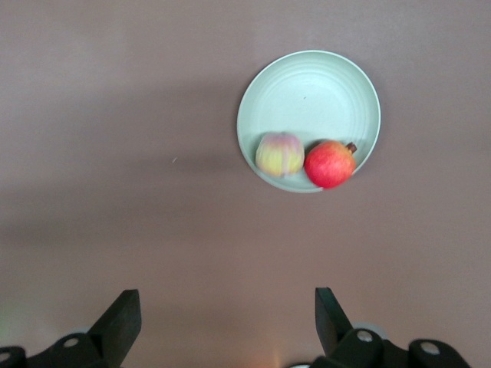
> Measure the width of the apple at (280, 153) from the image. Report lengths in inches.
approx. 2.9 inches
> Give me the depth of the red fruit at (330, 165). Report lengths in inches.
approx. 17.5 inches
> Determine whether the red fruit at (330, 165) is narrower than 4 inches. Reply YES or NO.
YES
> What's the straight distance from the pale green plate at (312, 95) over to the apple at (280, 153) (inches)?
approx. 4.5 inches
